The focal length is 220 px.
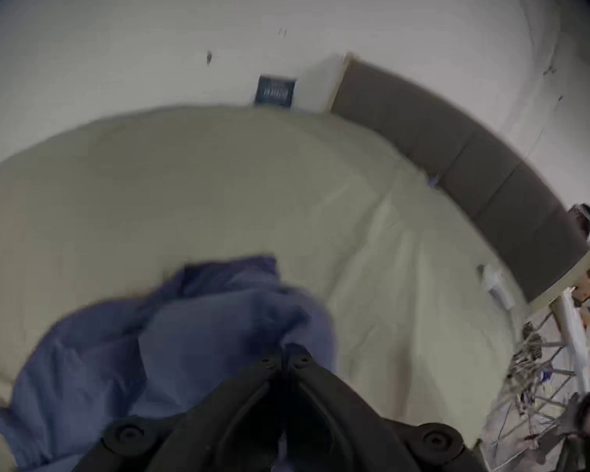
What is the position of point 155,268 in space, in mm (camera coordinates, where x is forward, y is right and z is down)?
(188, -137, 30)

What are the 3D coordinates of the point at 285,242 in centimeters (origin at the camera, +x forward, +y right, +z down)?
(24.9, -1.1, 0.8)

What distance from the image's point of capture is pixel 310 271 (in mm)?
232

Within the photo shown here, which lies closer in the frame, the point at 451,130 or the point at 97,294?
the point at 97,294

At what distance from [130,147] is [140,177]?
0.12m

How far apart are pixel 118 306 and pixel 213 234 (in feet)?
0.41

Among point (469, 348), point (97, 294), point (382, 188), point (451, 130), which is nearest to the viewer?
point (97, 294)

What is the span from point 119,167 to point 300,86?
0.88 metres

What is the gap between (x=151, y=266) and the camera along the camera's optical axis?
0.617 feet

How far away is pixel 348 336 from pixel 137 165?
14.93 inches

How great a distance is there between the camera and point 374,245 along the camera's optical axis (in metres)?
0.28

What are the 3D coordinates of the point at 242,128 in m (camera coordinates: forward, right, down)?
(0.415, -0.106, -0.223)

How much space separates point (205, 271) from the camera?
194 mm

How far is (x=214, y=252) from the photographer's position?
0.22m

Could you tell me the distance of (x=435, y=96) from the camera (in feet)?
1.74

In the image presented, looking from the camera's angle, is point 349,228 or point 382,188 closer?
point 349,228

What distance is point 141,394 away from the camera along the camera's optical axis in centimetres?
11.2

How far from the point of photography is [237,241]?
23.4 cm

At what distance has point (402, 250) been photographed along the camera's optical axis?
11.58 inches

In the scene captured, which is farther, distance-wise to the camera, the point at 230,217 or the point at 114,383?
the point at 230,217

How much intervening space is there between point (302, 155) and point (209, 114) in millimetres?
262

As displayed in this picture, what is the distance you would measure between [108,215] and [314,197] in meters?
0.28

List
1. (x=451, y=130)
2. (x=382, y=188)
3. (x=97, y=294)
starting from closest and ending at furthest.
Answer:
(x=97, y=294)
(x=382, y=188)
(x=451, y=130)
